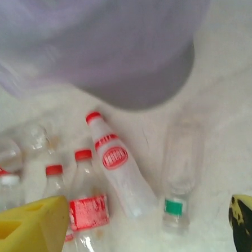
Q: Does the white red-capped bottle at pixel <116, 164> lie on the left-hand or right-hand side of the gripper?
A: left
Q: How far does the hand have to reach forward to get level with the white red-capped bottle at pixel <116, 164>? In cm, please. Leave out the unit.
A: 21.8
